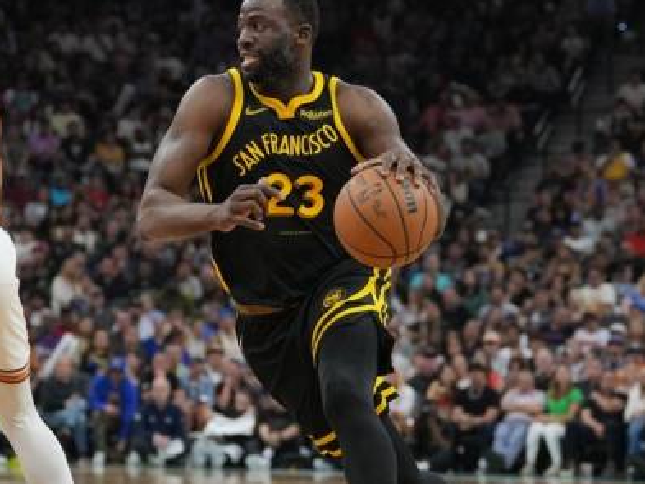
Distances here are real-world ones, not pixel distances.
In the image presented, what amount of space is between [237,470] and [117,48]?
10.1 metres

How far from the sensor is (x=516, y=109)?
25.7 meters

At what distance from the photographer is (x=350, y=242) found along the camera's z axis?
5.77m

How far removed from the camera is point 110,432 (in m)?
19.5

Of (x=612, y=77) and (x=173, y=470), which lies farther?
(x=612, y=77)

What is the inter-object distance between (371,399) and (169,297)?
635 inches

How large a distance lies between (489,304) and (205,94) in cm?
1466

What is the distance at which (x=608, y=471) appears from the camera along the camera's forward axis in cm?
1827

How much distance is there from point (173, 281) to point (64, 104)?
176 inches

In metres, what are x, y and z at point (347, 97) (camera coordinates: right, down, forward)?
(0.08, -0.48, 6.29)

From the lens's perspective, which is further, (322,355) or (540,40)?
(540,40)

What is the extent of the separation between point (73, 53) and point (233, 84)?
68.1 ft

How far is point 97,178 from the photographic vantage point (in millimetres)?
23710

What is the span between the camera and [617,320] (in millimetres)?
19750

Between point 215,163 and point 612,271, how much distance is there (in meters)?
15.1

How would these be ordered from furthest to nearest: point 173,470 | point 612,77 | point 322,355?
point 612,77
point 173,470
point 322,355

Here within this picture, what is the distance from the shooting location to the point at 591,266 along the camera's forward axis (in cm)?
2074

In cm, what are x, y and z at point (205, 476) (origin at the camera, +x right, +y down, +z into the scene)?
(-104, 209, 1686)

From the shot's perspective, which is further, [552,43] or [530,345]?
[552,43]

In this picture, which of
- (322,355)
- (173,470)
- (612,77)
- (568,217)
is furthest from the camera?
(612,77)

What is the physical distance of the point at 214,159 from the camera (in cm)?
625

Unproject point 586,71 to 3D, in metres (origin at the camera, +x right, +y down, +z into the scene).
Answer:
(3.73, -2.41, 27.00)

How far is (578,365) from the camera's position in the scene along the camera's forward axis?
61.4 feet
